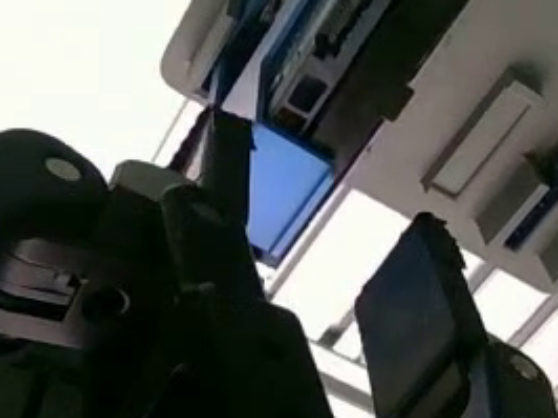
1. Tell me the distance from the viewpoint to the surface at x=43, y=278. Answer in a sentence.
From the lens, the surface at x=43, y=278 is about 10.5 cm away.
2. Tell me the distance from the viewpoint to the surface at x=502, y=99. Answer in a sentence.
From the lens, the surface at x=502, y=99 is about 32.6 cm away.
3. Tell me the distance from the viewpoint to the surface at x=357, y=198. Answer in a sentence.
From the lens, the surface at x=357, y=198 is about 36.6 cm away.
4. Tell me the distance from the viewpoint to the surface at x=112, y=72. Answer in a sentence.
From the lens, the surface at x=112, y=72 is about 33.9 cm away.
5. Tell me the distance from the viewpoint to the surface at x=250, y=303. Answer in a sentence.
From the lens, the surface at x=250, y=303 is about 9.7 cm away.
6. Tell me the distance from the viewpoint to the surface at x=91, y=204. Answer in a sentence.
From the lens, the surface at x=91, y=204 is about 10.8 cm away.
7. what is distance of the surface at x=47, y=223 to the camera
Answer in a sentence.
The z-distance from the camera to the surface at x=47, y=223 is 10.3 cm.
